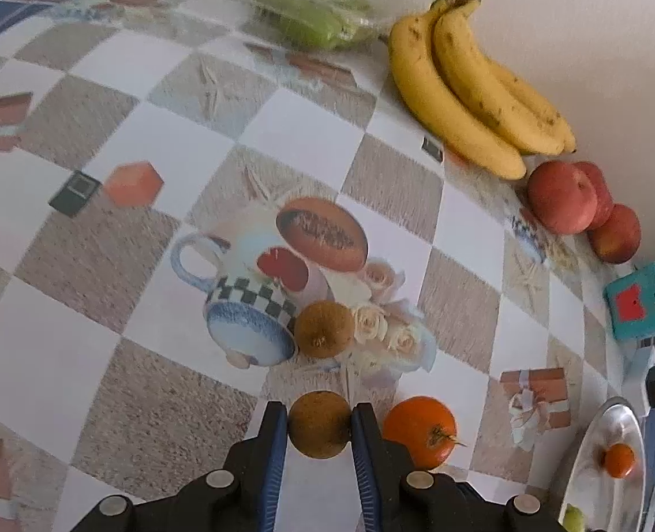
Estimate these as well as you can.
**Which is further into the scene, the small brown round fruit at <319, 425> or the point at <333, 175>?**
the point at <333, 175>

**Say the depth of the orange at <419, 431>. (Unit: metres) No need to be exact.**
0.14 m

**I'd like the distance from the camera to the point at <157, 431>. (Unit: metres) No need to be exact.**
0.12 m

